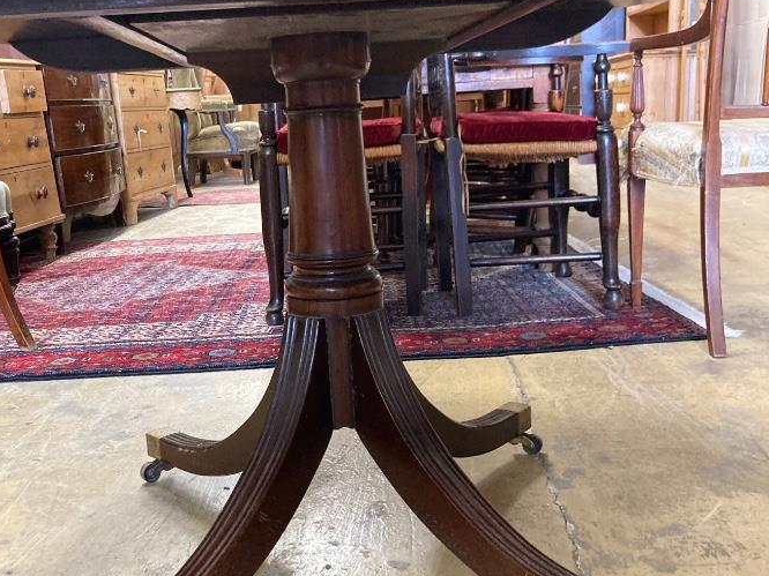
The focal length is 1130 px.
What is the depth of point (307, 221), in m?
1.257
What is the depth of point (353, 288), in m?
1.259
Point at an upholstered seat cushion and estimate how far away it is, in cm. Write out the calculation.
Location: (521, 127)
Endpoints: (431, 127), (595, 127)
Span in the image = 595 - 431 = 164 px
Actual span ≈ 36.4 cm
Distance from the camera = focal length × actual span / span in the image = 1130 × 36.4 / 164 = 250.8 cm
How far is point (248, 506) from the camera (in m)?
1.239
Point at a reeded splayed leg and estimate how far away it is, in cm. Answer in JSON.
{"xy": [215, 552], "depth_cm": 121.5}
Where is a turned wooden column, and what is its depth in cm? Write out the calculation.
Location: (328, 176)
Endpoints: (319, 36), (335, 315)
Span in the image = √((335 - 319)² + (315 - 36)²) = 279 px
Actual span ≈ 30.9 cm
Distance from the camera = focal length × actual span / span in the image = 1130 × 30.9 / 279 = 125.2 cm
